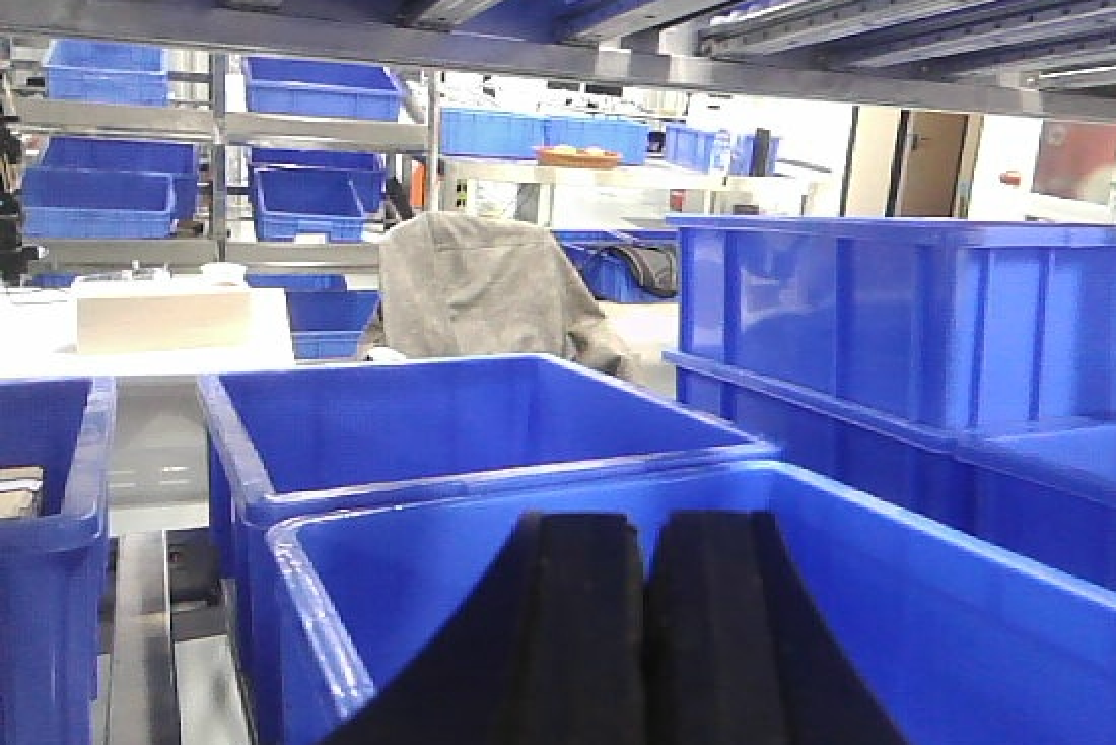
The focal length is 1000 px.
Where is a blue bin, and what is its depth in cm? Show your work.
Location: (936, 323)
Edge pixels: (949, 427), (955, 222)
Apparent span = √((955 − 949)² + (427 − 222)²) = 205 px
Actual span ≈ 15.4 cm
Distance = focal length × actual span ÷ apparent span = 1000 × 15.4 ÷ 205 = 75.1 cm
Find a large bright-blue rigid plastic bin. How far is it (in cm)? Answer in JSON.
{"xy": [1062, 701], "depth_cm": 44.0}
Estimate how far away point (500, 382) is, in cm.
100.0
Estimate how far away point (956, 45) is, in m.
0.971
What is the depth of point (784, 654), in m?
0.093
